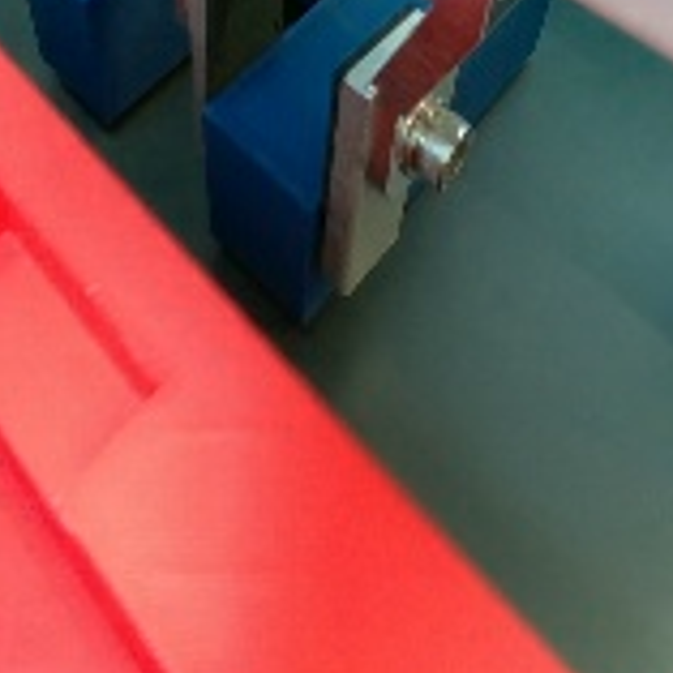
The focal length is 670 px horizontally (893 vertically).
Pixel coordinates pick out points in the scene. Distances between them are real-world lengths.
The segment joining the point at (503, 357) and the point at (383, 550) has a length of 0.086 metres.
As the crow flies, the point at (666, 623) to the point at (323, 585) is 0.088 metres.
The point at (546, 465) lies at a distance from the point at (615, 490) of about 0.014 metres.
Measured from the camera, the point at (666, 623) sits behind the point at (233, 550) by 0.058 metres.
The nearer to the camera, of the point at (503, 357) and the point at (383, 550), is the point at (383, 550).
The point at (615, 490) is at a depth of 0.145 metres.
